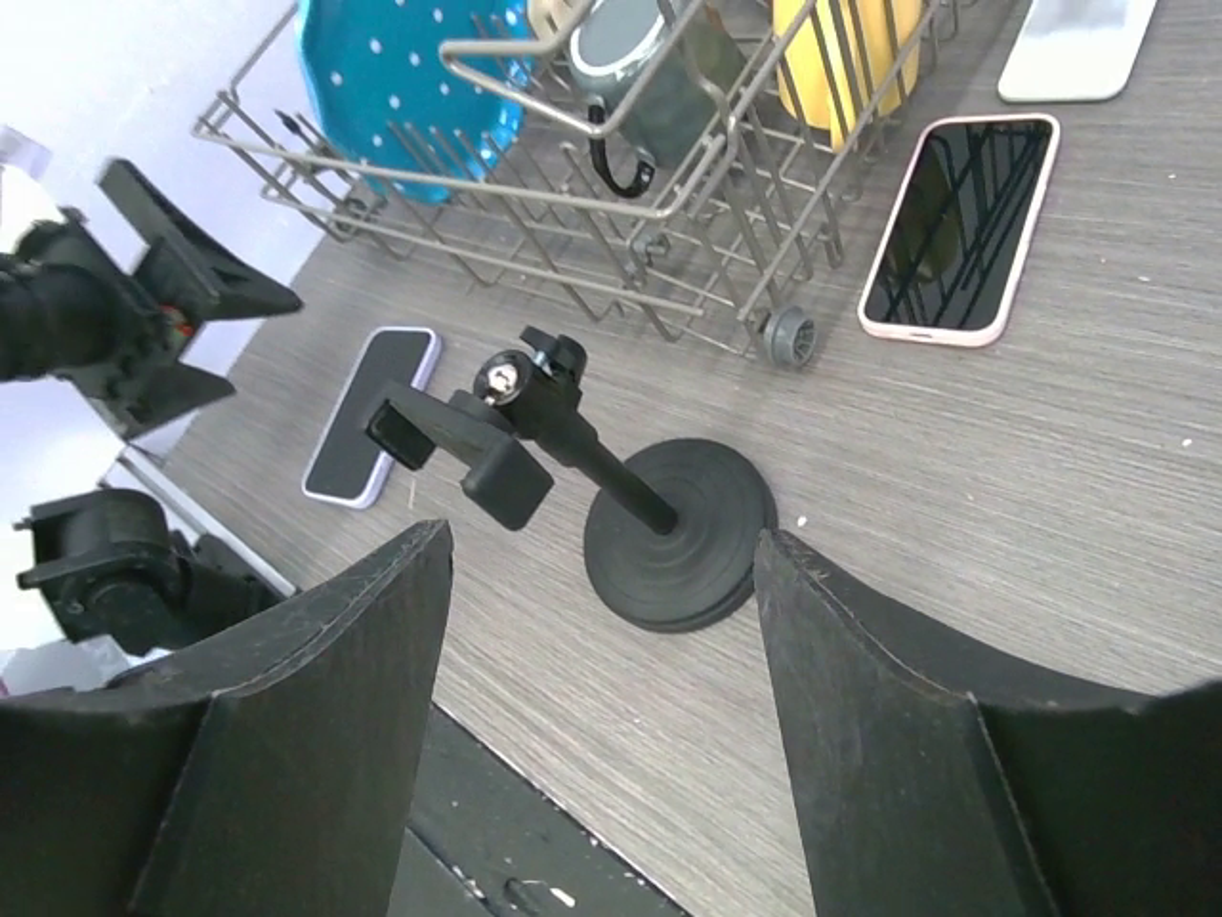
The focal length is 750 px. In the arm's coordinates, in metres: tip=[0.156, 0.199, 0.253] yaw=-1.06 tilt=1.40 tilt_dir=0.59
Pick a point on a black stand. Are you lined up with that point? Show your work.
Black stand: pixel (680, 511)
Spot straight below the gripper: (852, 730)
Offset right in the picture ≈ -0.070 m
Offset up in the picture ≈ 0.116 m
Picture right, in the arm's axes = (cos(yaw), sin(yaw)) = (cos(-1.06), sin(-1.06)) = (0.489, -0.872)
Picture up, in the arm's axes = (-sin(yaw), cos(yaw)) = (0.872, 0.489)
Move = offset right * picture right + offset up * picture up = -0.070 * (0.489, -0.872) + 0.116 * (0.872, 0.489) = (0.067, 0.118) m
Goal = tip + move = (0.156, 0.199) + (0.067, 0.118) = (0.223, 0.317) m
Length of the move = sqrt(0.067^2 + 0.118^2) = 0.136 m
Lined up (within 0.02 m)? 0.136 >= 0.02, so no
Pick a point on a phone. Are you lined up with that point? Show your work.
Phone: pixel (957, 239)
Spot straight below the gripper: (852, 730)
Offset right in the picture ≈ 0.098 m
Offset up in the picture ≈ 0.249 m
Picture right, in the arm's axes = (cos(yaw), sin(yaw)) = (cos(-1.06), sin(-1.06)) = (0.489, -0.872)
Picture up, in the arm's axes = (-sin(yaw), cos(yaw)) = (0.872, 0.489)
Move = offset right * picture right + offset up * picture up = 0.098 * (0.489, -0.872) + 0.249 * (0.872, 0.489) = (0.265, 0.036) m
Goal = tip + move = (0.156, 0.199) + (0.265, 0.036) = (0.421, 0.235) m
Length of the move = sqrt(0.265^2 + 0.036^2) = 0.267 m
Lined up (within 0.02 m)? 0.267 >= 0.02, so no
